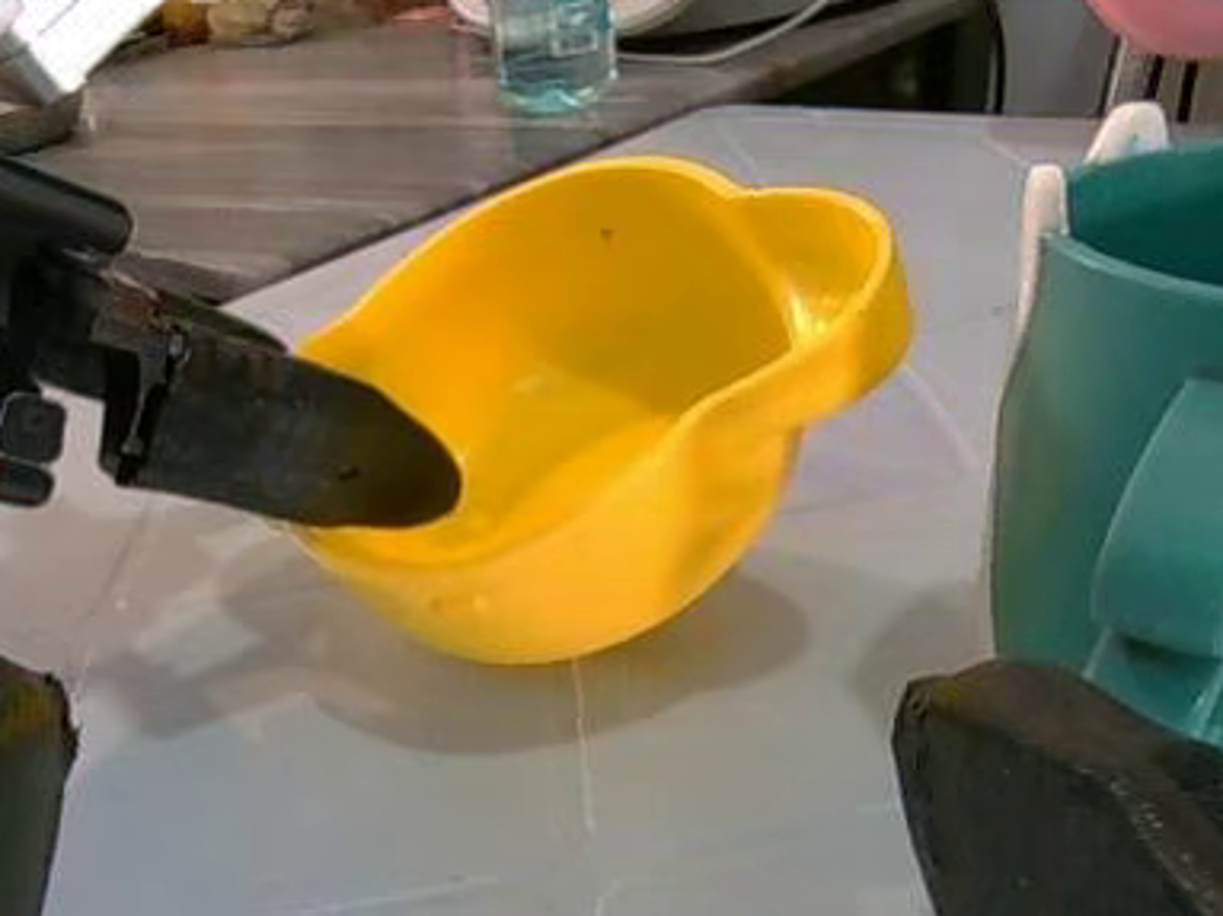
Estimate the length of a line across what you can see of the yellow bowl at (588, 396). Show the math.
Physical size ≈ 11.5 cm
Endpoints: (359, 589), (834, 191)
Size in the image = sqrt((834 - 359)^2 + (589 - 191)^2) = 620 px
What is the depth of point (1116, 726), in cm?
7.5
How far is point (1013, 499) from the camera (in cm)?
19.5
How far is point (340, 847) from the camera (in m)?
0.23
